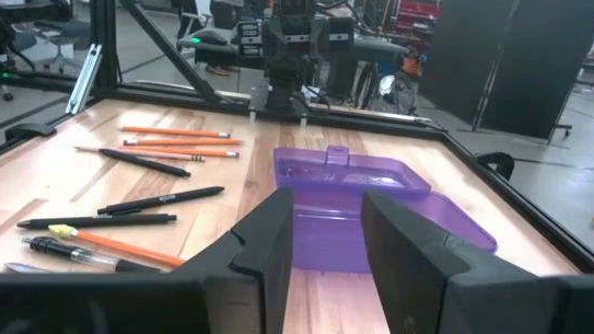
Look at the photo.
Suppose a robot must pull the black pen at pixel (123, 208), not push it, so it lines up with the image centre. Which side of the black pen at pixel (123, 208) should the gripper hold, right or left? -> right
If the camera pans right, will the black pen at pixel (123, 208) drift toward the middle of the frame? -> no
